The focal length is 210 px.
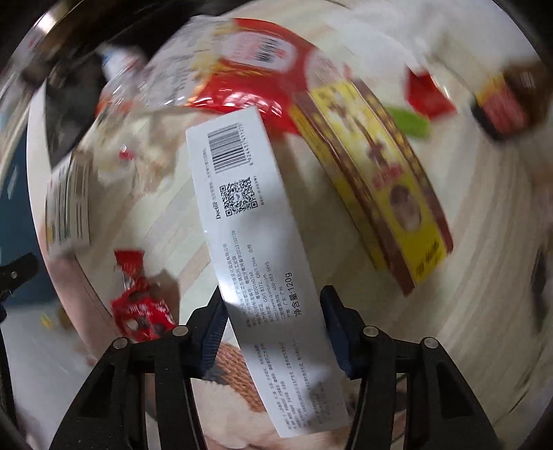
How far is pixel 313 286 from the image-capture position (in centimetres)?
9.2

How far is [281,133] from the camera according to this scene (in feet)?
0.434

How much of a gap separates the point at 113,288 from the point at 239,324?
0.145m

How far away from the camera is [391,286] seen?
0.419 feet

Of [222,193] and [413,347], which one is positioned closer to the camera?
[413,347]

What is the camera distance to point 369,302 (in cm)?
13.0

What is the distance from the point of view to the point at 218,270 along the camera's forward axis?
0.313 feet

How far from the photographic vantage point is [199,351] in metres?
0.067

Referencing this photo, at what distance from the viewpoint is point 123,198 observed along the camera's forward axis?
151mm

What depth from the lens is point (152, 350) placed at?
63 millimetres

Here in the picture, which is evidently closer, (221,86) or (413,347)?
(413,347)

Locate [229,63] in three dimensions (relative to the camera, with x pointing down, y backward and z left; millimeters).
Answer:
(-135, -125, 35)

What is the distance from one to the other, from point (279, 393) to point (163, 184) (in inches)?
6.30

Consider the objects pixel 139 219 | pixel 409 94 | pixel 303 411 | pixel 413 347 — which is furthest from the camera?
pixel 139 219

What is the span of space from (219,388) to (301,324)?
11.6 centimetres

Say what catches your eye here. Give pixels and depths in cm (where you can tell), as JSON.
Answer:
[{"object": "light wooden counter", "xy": [484, 277]}, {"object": "red candy wrapper", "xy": [141, 305], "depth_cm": 14.5}, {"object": "red snack bag", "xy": [255, 69], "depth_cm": 12.5}, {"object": "long white toothpaste box", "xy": [249, 215], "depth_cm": 9.5}]

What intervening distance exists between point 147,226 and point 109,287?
0.078m

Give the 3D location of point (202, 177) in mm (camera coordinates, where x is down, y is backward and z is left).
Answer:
(-29, -98, 35)
